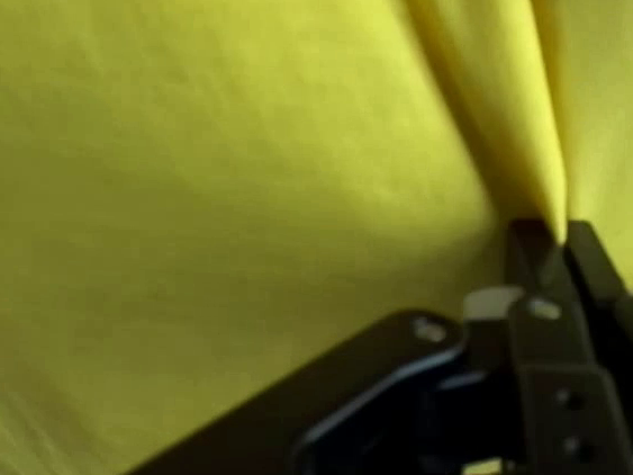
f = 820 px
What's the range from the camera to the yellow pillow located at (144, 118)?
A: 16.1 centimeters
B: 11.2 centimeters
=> A
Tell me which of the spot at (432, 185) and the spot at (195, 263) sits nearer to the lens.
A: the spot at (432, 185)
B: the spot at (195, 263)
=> A
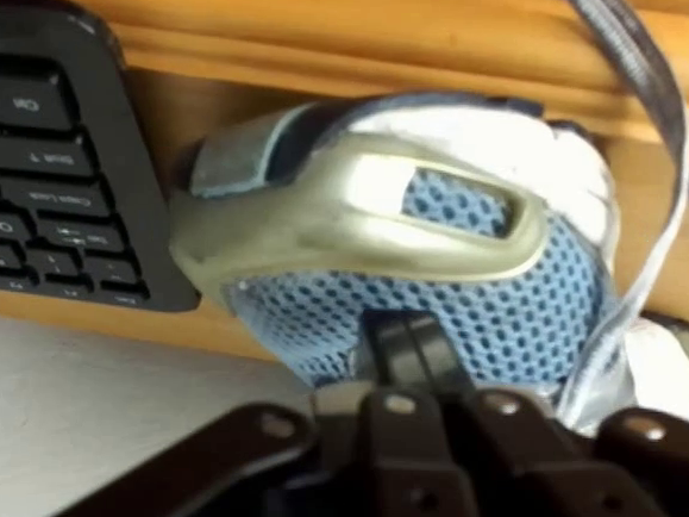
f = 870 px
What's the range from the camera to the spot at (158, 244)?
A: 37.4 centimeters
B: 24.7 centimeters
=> B
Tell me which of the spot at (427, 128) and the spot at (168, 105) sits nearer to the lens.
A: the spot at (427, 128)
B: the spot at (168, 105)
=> A
